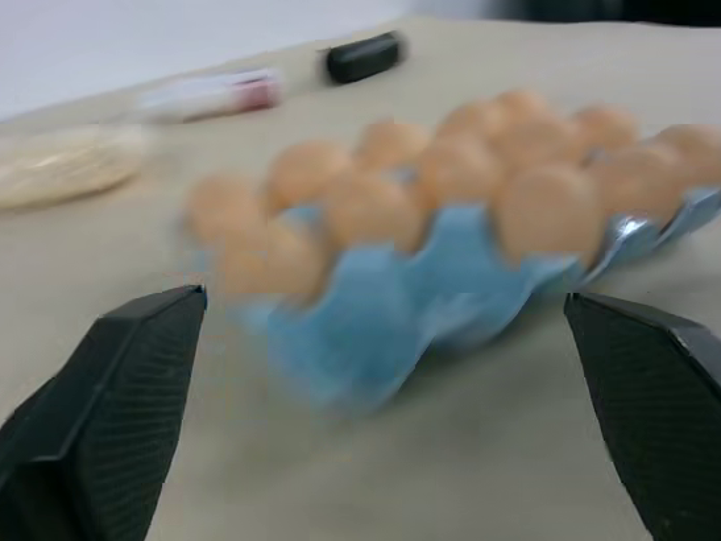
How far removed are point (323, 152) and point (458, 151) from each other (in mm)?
59

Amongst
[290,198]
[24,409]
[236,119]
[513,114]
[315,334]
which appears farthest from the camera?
[236,119]

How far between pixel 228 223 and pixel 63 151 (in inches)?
8.96

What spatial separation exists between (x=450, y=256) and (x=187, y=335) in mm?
114

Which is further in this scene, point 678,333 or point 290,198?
point 290,198

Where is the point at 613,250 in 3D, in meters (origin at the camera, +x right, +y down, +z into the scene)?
(0.096, -0.008, 0.198)

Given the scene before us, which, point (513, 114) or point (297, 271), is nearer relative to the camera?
point (297, 271)

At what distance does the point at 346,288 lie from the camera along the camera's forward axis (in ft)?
0.578

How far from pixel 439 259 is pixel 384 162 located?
0.062 m

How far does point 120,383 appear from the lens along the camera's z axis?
0.213 ft

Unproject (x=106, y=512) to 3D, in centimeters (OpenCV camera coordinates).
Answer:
(-3.1, 2.9, 6.2)

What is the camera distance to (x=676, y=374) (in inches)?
2.75

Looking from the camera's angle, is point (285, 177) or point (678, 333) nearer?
point (678, 333)

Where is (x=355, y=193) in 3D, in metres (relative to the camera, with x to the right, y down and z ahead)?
(-0.002, -0.028, 0.192)

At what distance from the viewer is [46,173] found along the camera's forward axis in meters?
0.362

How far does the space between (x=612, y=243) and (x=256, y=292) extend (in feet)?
0.438

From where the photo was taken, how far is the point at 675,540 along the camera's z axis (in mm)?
70

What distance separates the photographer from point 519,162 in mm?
239

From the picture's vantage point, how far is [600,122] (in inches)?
10.54

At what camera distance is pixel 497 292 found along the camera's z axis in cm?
18.1

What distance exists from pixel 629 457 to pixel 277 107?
51.6cm

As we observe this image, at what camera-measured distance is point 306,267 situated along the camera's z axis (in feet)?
0.617

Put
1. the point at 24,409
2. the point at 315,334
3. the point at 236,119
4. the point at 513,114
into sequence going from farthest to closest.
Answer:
the point at 236,119, the point at 513,114, the point at 315,334, the point at 24,409
